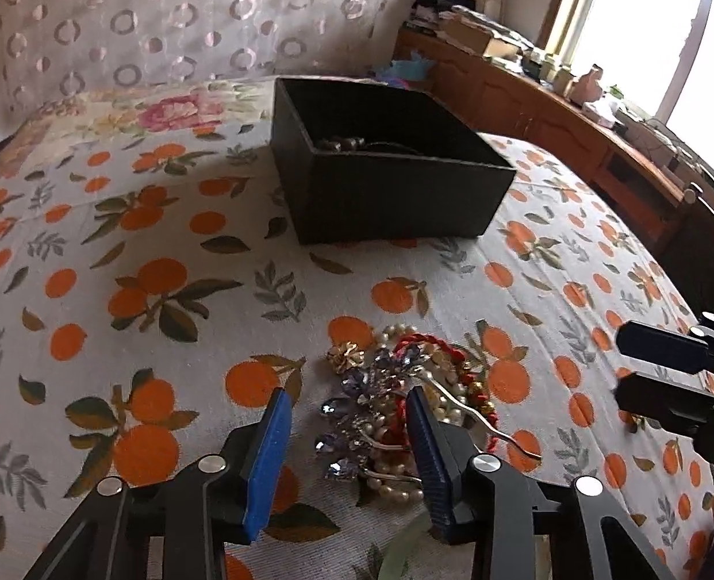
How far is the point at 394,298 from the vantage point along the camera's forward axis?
179 millimetres

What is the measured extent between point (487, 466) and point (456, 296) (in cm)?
12.4

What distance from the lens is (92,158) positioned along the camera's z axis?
216mm

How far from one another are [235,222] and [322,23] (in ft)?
6.679

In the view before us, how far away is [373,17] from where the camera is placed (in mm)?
1651

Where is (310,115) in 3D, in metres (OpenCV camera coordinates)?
(-0.034, -0.133, 0.245)

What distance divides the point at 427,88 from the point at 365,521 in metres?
2.033

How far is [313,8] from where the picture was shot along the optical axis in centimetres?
149.7

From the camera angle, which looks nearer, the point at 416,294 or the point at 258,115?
the point at 416,294

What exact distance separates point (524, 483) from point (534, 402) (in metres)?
0.100

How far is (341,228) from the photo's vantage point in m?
0.188

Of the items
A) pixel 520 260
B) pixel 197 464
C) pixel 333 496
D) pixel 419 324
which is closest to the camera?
pixel 197 464

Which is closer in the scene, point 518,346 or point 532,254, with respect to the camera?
point 518,346

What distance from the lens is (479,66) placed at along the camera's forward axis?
1.399m

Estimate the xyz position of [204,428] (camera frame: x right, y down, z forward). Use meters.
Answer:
(-0.057, 0.051, 0.117)

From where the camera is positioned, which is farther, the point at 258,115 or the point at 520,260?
the point at 258,115

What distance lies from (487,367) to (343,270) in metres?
0.088

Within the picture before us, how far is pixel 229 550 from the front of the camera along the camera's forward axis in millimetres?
89

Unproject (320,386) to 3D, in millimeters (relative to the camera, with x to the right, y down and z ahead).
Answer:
(-15, 39, 139)

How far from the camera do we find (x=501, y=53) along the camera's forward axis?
136.3 cm

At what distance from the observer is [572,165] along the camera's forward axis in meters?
1.148

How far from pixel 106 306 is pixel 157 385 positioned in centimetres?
5.3

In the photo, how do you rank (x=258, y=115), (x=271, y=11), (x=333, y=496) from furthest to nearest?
(x=271, y=11), (x=258, y=115), (x=333, y=496)
